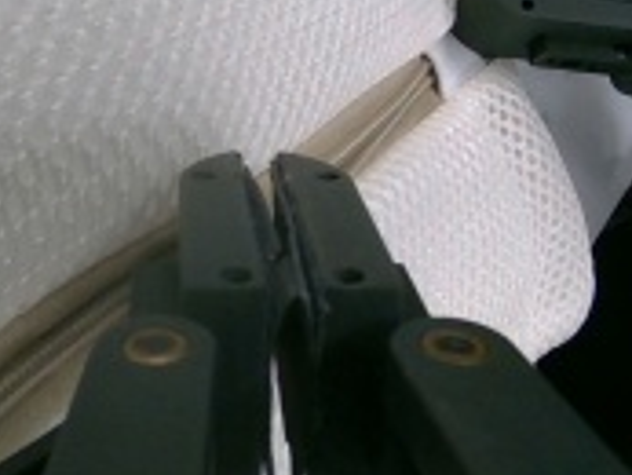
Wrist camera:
[request] Compute the norm of the vector from the spot at (16,118) to the zipper @ (378,111). [centimeters]
[reply] The spot at (16,118) and the zipper @ (378,111) sit about 10.0 cm from each other.
[request] If you measured straight from the spot at (385,5) to the spot at (31,173) with a ruler, what would you get (centimeters)?
[reply] The distance from the spot at (385,5) to the spot at (31,173) is 10.4 cm.
[request] Could you estimate how far the zipper @ (378,111) is from the camera (centimeters)?
[reply] The distance between the lens and the zipper @ (378,111) is 18.9 cm.
[request] What's the camera depth reading for the spot at (348,429) (centimeters)?
[reply] In camera coordinates, the spot at (348,429) has a depth of 8.2 cm.
[request] Estimate how far from the lens the spot at (385,5) is. [centimeters]
[reply] The camera sees the spot at (385,5) at a depth of 18.5 cm.
[request] Next: depth of the spot at (447,115) minus depth of the spot at (316,253). [centimeters]
[reply] The camera's distance to the spot at (447,115) is greater than its distance to the spot at (316,253) by 12.1 cm.
[request] Give the depth of the spot at (337,12) relative to the camera. [centimeters]
[reply] Relative to the camera, the spot at (337,12) sits at a depth of 17.0 cm.
[request] Estimate the camera's range to the spot at (31,173). [centimeters]
[reply] From the lens, the spot at (31,173) is about 11.1 cm away.
